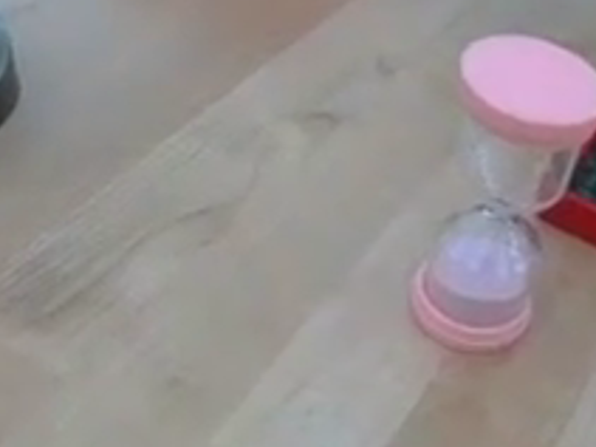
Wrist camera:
(1) Depth estimate for the surface at [131, 142], please.
Solution: 0.382 m.
(2) What's the camera depth reading for the surface at [518, 391]?
Solution: 0.300 m.
(3) Need to know the nearer one: the surface at [439, 145] or the surface at [329, 340].
Solution: The surface at [329, 340].
(4) How far into the scene is the surface at [255, 185], counting from the camera?
Solution: 0.369 m.
(5) How far away from the viewer does the surface at [1, 117] sit?
Solution: 0.381 m.
(6) Report the depth value at the surface at [235, 145].
Solution: 0.386 m.
(7) If I drew a straight line from the surface at [235, 145] to the surface at [131, 142], how long would it be?
Solution: 0.038 m.
